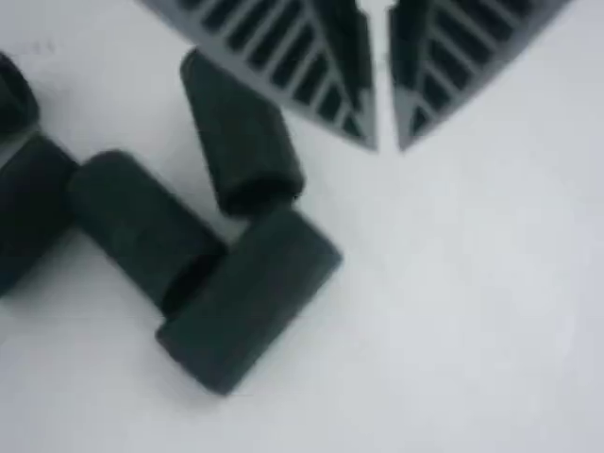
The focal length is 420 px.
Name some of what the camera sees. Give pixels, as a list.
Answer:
- black sleeves (236, 284)

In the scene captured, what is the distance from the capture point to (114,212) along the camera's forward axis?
15.0cm
